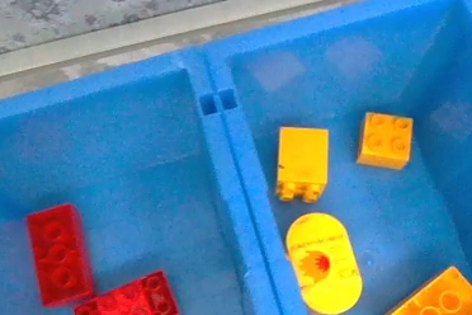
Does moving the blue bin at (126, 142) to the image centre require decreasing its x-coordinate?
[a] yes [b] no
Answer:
b
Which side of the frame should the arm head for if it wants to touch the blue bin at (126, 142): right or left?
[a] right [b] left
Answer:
b
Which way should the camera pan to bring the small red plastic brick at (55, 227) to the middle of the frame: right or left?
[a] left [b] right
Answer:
a
